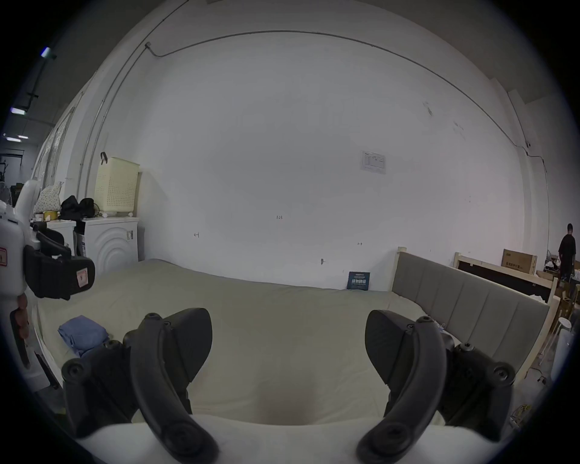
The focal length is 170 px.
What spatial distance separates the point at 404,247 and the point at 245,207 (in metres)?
1.247

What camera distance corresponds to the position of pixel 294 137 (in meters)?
1.158

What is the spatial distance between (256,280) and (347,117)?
1.478 meters

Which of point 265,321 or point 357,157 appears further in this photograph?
point 357,157

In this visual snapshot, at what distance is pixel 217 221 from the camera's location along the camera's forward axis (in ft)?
3.956

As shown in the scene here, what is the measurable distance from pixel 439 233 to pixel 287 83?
190.9 centimetres

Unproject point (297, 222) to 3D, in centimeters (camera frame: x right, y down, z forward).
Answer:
(5.3, -6.9, 120.1)

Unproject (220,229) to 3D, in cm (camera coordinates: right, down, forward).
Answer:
(-51.5, -2.0, 121.0)

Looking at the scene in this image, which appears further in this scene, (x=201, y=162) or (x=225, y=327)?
(x=201, y=162)

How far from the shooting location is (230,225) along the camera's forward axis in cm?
120.6

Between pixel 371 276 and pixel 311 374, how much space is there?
100.1cm

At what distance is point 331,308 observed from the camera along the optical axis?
0.857m

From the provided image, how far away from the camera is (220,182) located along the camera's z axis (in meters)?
1.186

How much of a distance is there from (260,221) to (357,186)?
2.476 ft

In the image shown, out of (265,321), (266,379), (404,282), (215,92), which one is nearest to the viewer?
(266,379)

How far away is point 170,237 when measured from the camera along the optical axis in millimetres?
1221

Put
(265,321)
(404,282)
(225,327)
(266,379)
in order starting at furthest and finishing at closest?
(404,282)
(265,321)
(225,327)
(266,379)

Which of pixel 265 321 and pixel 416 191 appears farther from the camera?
pixel 416 191

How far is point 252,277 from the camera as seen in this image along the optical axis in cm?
122.7

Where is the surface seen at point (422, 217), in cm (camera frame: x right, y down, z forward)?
(113.0, -12.9, 118.7)

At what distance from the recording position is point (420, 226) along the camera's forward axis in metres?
1.192

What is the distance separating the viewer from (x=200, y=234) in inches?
47.79

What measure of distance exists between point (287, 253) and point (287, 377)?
87.5cm
